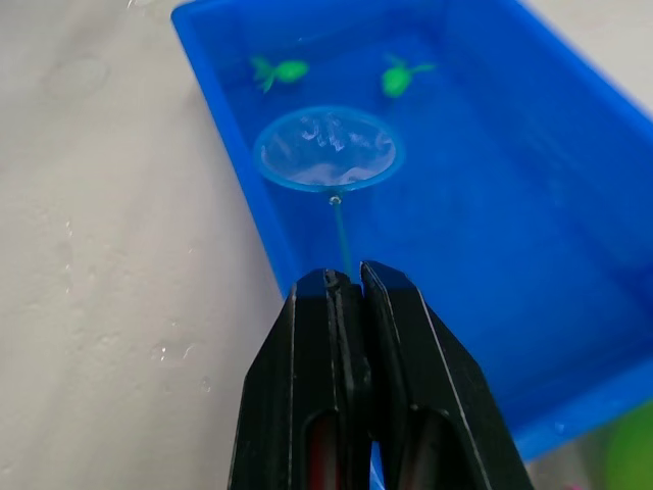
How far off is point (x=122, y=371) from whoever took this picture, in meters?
It's 0.231 m away.
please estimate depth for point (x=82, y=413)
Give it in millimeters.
221 mm.
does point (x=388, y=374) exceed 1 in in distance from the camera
Yes
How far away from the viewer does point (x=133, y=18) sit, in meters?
Approximately 0.387 m.
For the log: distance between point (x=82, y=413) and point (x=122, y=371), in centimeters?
That's roughly 2.9 cm.
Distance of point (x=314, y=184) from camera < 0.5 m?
Yes
